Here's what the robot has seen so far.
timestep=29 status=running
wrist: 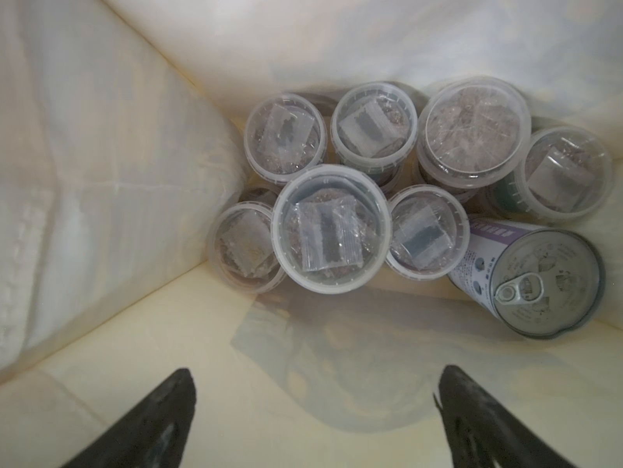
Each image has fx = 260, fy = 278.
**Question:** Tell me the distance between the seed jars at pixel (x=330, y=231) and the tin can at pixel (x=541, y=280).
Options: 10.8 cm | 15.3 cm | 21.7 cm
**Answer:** 15.3 cm

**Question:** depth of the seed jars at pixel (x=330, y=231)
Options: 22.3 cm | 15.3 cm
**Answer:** 15.3 cm

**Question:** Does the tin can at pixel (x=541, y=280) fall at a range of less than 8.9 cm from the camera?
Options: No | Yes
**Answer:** No

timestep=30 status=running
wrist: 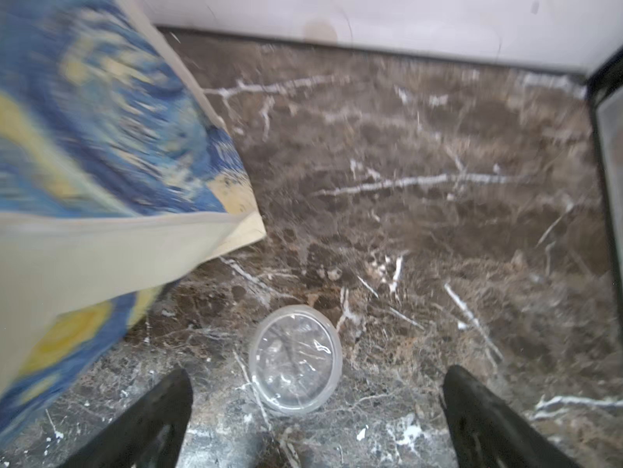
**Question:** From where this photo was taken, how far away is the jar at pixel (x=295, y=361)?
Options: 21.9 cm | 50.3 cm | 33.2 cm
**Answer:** 21.9 cm

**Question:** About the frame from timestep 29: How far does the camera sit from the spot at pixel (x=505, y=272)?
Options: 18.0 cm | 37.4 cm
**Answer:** 18.0 cm

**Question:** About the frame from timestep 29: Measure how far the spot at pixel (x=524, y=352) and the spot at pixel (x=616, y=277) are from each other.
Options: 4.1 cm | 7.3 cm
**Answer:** 7.3 cm

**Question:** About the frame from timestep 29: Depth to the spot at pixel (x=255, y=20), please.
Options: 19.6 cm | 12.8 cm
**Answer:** 12.8 cm

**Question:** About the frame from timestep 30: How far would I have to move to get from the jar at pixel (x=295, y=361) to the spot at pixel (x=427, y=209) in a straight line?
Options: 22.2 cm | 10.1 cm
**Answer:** 22.2 cm

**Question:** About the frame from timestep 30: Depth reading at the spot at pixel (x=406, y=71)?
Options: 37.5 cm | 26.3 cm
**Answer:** 37.5 cm

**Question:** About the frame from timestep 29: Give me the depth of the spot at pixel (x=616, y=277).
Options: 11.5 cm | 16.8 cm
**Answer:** 16.8 cm

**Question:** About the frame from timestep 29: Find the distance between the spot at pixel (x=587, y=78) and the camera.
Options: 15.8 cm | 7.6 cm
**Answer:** 15.8 cm

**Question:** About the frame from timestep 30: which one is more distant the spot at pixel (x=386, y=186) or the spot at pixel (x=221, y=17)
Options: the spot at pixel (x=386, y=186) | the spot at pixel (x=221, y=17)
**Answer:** the spot at pixel (x=221, y=17)

